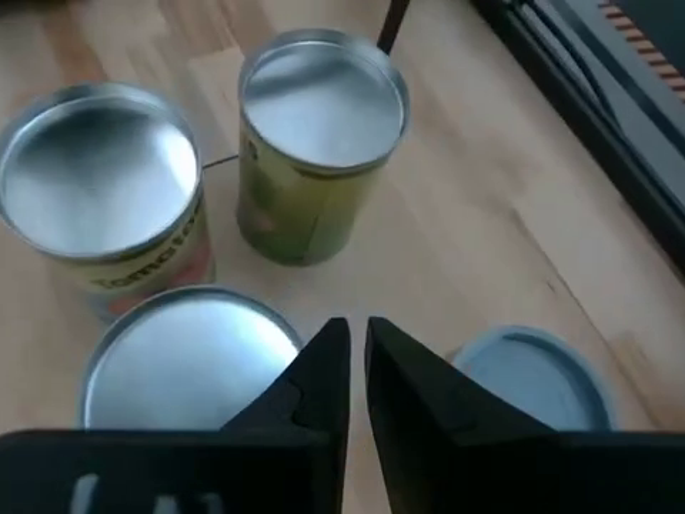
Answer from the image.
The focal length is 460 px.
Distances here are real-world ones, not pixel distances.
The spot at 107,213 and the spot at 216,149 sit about 186 mm from each other.
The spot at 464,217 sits 337 mm from the camera.
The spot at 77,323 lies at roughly 259 mm from the camera.
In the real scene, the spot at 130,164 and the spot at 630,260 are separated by 351 mm, point to point.
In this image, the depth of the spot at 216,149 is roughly 319 mm.
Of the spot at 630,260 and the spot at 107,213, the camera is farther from the spot at 630,260.
